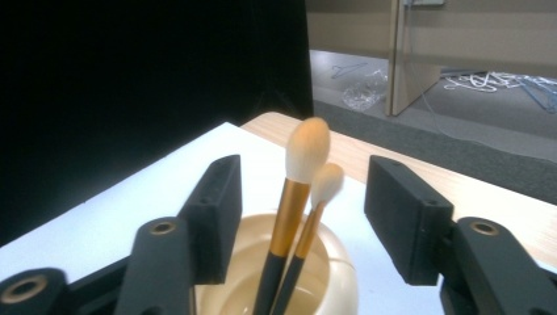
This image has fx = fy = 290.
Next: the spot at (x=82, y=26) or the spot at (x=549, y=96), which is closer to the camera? spot at (x=82, y=26)
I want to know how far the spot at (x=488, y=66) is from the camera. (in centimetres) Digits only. 123
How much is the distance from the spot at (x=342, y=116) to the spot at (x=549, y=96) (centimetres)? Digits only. 114
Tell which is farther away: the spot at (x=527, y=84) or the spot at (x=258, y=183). spot at (x=527, y=84)
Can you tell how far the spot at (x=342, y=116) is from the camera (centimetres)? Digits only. 176
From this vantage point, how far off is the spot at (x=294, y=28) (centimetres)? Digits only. 118
